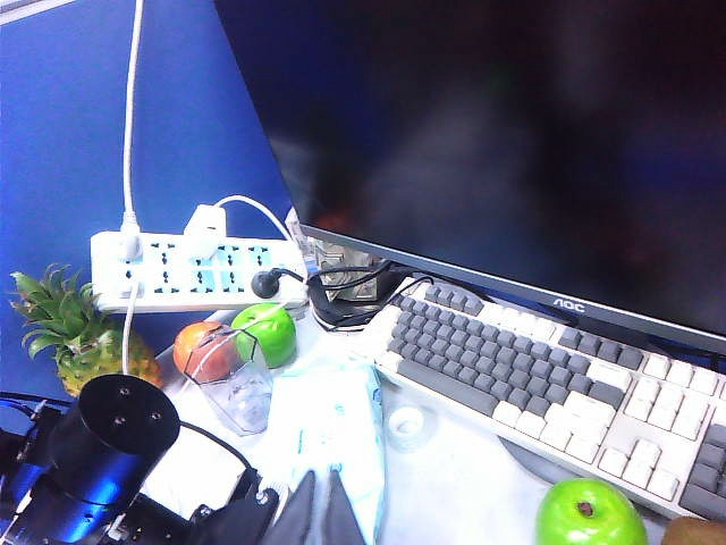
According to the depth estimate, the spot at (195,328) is 636 millimeters from the camera.
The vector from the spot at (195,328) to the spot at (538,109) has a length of 486 millimeters.
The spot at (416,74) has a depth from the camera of 340 millimeters.
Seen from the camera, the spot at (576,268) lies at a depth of 365 millimeters.
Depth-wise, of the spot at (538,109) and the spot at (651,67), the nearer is the spot at (651,67).
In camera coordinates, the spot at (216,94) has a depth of 707 millimeters.
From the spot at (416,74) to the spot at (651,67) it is 142 millimeters.
